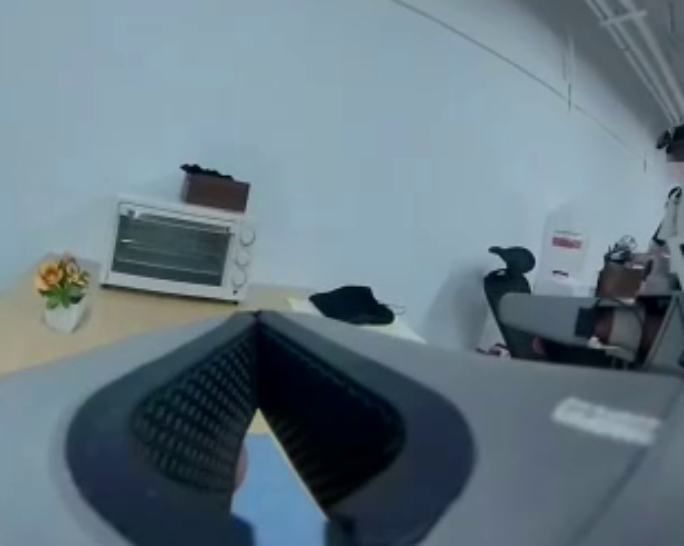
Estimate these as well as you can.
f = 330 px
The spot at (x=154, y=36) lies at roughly 2.7 feet from the camera.
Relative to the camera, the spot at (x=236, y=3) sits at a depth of 3.0 feet.
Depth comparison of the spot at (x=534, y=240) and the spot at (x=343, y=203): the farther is the spot at (x=534, y=240).
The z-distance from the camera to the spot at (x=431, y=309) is 5.9 feet.
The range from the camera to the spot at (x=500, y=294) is 5.5 feet.
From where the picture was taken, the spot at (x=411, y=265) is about 5.4 feet away.
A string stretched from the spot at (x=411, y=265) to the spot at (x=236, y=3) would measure 4.5 feet.
